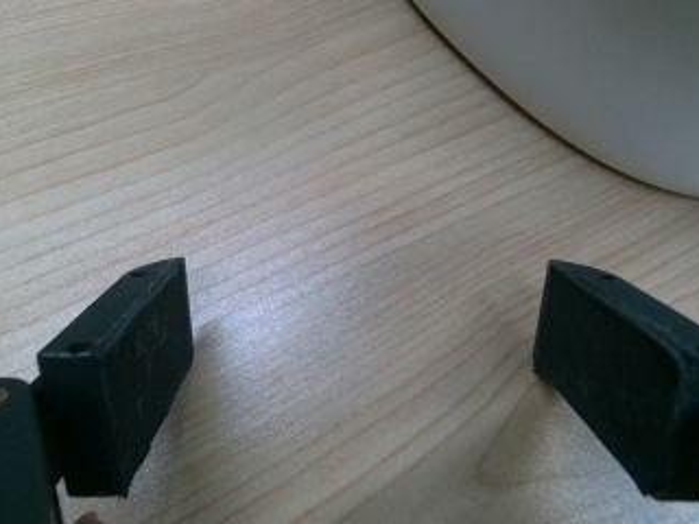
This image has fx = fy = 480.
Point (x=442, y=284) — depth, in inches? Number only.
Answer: 4.5
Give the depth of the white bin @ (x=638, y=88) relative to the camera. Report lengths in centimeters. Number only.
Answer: 11.1
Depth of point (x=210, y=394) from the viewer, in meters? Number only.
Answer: 0.098
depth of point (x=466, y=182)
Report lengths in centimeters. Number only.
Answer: 12.9
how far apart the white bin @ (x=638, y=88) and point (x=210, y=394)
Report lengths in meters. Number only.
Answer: 0.117
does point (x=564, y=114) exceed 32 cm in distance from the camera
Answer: No.
